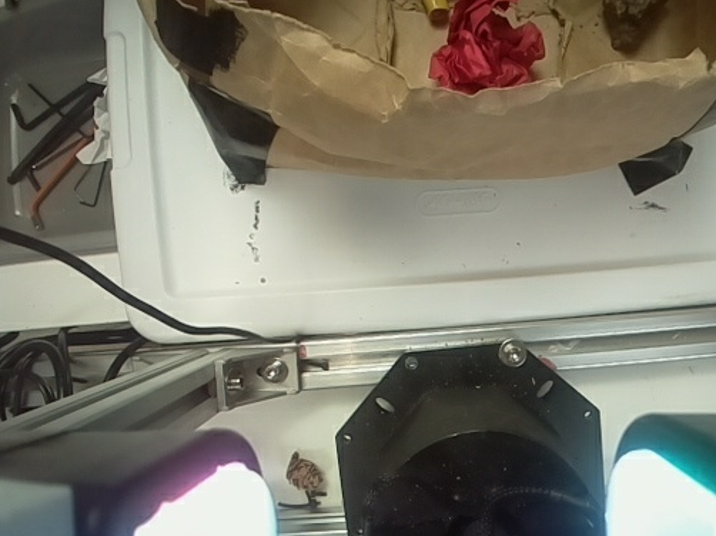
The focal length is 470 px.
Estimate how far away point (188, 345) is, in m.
0.305
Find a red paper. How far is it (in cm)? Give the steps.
Pixel: (485, 53)
Endpoints: (449, 25), (533, 62)
Apparent span = √((533 − 449)² + (62 − 25)²) = 92 px
True span ≈ 5.1 cm
Depth = focal length × true span / apparent span = 470 × 5.1 / 92 = 26.1 cm
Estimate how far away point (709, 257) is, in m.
0.282
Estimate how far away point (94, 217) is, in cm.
31.0
